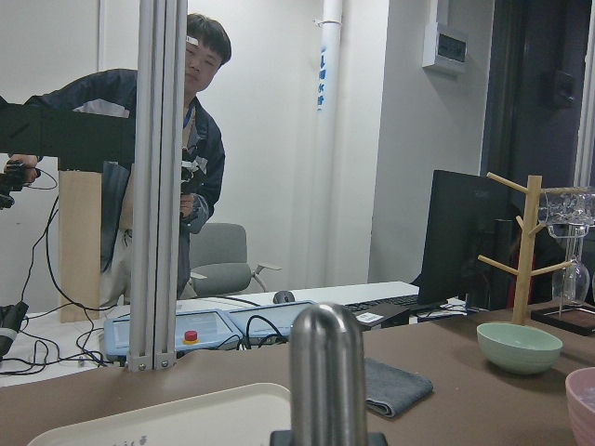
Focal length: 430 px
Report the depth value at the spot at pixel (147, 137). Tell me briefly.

From the viewpoint of this photo, the spot at pixel (147, 137) is 0.61 m away.

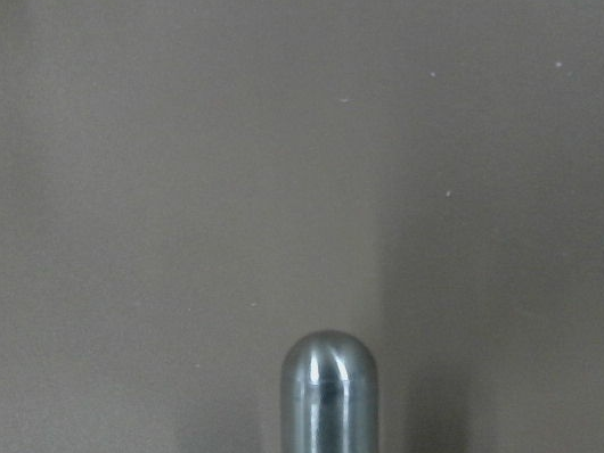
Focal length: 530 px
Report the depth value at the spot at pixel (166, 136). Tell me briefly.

From the viewpoint of this photo, the spot at pixel (166, 136) is 0.19 m away.

